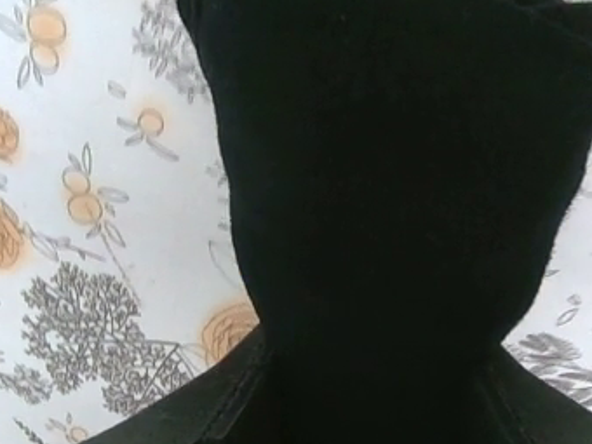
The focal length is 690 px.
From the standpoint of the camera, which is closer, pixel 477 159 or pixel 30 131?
pixel 477 159

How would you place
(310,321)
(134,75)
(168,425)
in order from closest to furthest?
(168,425) < (310,321) < (134,75)

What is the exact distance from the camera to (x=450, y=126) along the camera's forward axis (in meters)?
0.091

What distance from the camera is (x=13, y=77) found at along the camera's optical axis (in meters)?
0.237

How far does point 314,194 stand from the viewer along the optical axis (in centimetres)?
10.0

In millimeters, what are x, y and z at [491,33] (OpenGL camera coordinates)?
(25, 24, -86)

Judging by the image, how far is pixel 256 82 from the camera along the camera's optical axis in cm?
9.1

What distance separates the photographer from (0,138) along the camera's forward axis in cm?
24.6

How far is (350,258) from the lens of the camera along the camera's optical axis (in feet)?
0.333

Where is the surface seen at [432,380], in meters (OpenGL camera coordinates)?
(0.022, -0.025, -0.107)

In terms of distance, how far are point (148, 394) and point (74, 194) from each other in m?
0.083

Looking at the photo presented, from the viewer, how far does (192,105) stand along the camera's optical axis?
0.736ft

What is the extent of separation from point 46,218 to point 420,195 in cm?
19.1

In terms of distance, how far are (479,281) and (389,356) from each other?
20 millimetres

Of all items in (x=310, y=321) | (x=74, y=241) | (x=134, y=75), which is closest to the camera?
(x=310, y=321)

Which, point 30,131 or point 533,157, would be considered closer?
point 533,157

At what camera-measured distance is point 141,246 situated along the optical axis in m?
0.249

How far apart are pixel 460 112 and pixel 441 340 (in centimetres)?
3.6

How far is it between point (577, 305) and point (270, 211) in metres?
0.152

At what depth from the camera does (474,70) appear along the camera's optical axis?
8.8 centimetres

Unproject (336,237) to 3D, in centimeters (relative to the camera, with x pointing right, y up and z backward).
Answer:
(0.6, -0.2, -10.1)

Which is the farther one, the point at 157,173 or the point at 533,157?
the point at 157,173
